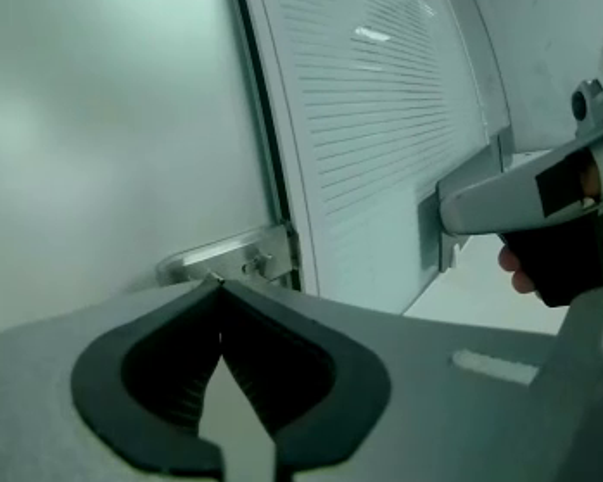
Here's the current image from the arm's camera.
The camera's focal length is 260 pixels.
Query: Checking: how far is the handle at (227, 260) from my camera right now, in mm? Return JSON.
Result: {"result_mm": 316}
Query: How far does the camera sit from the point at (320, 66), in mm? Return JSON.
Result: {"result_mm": 396}
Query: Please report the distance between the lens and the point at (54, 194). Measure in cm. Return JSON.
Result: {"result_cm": 18.1}
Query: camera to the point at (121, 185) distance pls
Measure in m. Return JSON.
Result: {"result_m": 0.227}
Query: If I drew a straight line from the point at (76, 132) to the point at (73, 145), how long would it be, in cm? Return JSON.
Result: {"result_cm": 1.6}
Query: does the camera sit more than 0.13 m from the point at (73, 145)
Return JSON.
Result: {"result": true}
